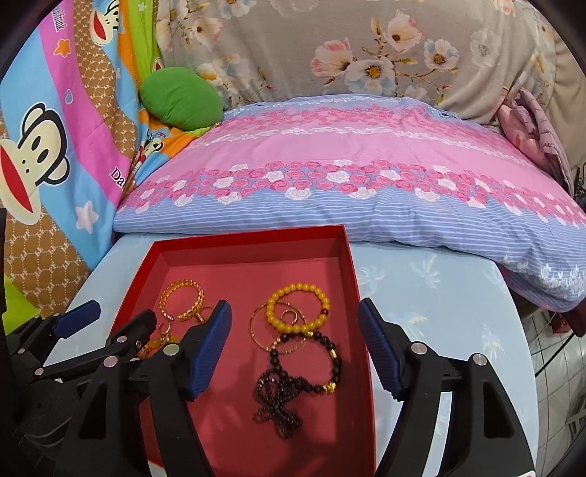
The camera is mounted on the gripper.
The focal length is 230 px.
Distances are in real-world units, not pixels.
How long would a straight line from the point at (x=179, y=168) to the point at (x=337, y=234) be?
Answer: Roughly 426 millimeters.
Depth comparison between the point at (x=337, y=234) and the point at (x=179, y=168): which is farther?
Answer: Looks like the point at (x=179, y=168).
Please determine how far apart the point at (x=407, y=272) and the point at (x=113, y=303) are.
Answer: It's about 402 millimeters.
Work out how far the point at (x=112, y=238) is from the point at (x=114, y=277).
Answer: It's about 129 millimeters.
